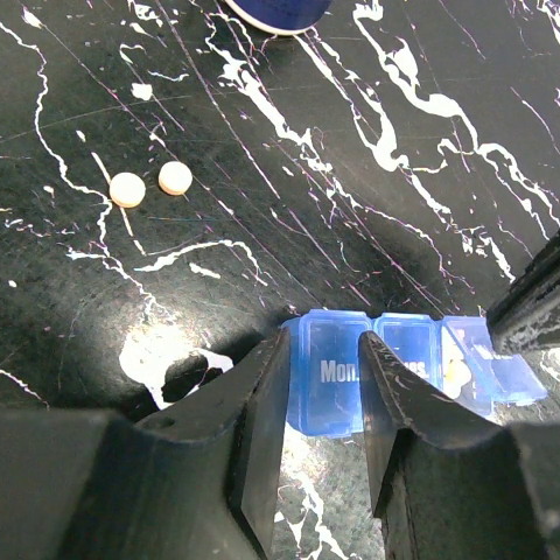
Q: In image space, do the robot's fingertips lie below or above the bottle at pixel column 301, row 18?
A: The robot's fingertips appear below the bottle at pixel column 301, row 18 in the shot.
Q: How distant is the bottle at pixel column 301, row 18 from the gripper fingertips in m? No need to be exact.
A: Measured at the fingertips, my distance to the bottle at pixel column 301, row 18 is 0.12 m.
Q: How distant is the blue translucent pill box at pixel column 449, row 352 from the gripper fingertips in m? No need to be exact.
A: Measured at the fingertips, my distance to the blue translucent pill box at pixel column 449, row 352 is 0.05 m.
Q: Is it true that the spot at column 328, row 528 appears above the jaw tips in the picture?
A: No.
